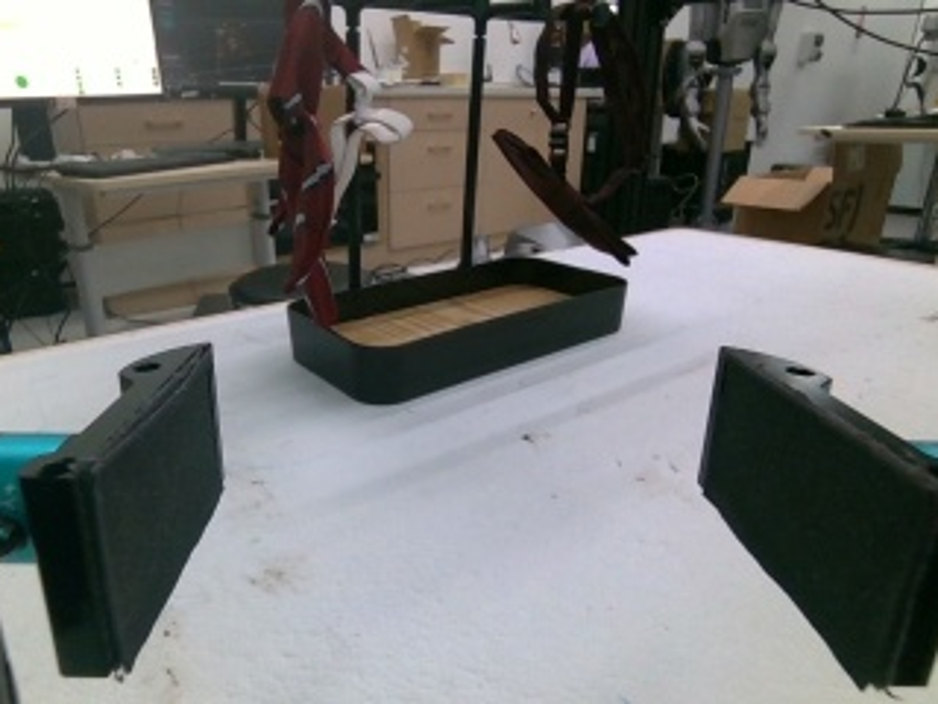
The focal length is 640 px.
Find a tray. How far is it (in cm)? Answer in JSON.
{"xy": [379, 353], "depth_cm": 29.5}
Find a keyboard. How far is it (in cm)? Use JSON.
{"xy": [186, 159], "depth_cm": 152.3}
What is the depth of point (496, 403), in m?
0.304
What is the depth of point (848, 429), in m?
0.071
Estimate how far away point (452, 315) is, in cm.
39.8
